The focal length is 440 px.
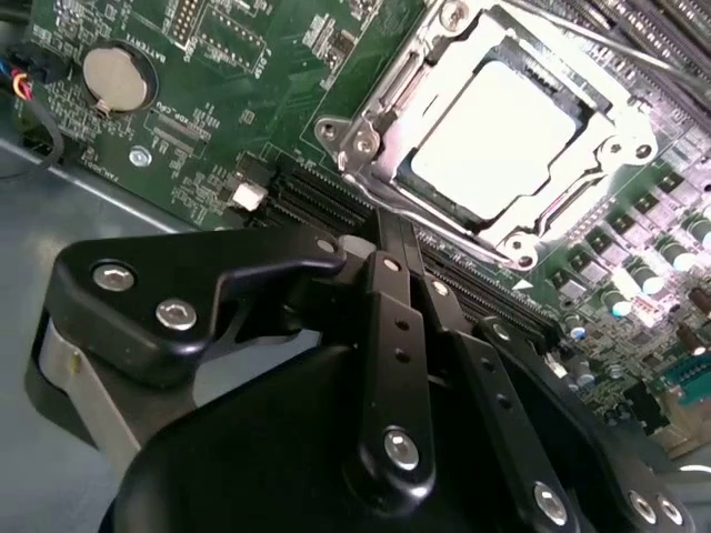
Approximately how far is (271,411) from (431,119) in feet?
0.354

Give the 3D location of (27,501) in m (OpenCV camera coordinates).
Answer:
(-0.192, 0.140, 0.257)

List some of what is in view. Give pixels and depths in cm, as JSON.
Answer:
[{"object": "cpu", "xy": [494, 138], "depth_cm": 14.3}, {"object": "green motherboard", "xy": [223, 100], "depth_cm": 14.8}, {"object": "socket", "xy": [372, 133], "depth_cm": 14.6}]

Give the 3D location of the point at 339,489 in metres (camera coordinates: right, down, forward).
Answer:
(-0.002, 0.031, 0.061)

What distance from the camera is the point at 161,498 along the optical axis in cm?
5.0

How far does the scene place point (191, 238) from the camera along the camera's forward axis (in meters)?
0.092

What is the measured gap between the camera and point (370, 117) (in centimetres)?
14.4

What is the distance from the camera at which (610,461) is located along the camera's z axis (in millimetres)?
84

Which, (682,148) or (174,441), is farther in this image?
(682,148)

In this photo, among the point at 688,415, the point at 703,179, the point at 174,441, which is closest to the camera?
the point at 174,441

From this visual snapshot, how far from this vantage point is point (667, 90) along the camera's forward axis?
5.46 inches

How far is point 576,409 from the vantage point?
0.320 feet

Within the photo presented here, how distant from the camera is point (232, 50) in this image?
0.139 m

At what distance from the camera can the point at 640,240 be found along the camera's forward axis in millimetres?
162

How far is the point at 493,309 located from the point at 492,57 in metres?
0.103

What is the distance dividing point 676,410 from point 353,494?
21.7 cm

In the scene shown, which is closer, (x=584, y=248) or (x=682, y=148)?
(x=682, y=148)

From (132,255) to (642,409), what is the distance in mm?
231
